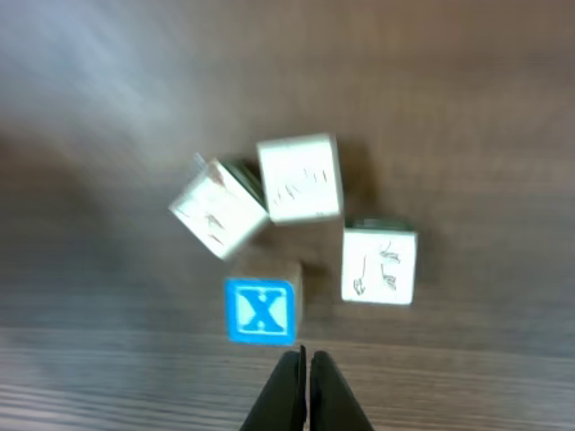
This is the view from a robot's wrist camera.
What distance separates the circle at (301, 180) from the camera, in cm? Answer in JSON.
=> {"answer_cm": 16.8}
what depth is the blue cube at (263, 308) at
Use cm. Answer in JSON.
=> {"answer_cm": 17.6}
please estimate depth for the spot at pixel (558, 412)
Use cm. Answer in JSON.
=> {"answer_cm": 20.1}
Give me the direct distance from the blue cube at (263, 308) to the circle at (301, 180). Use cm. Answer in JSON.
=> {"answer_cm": 5.6}
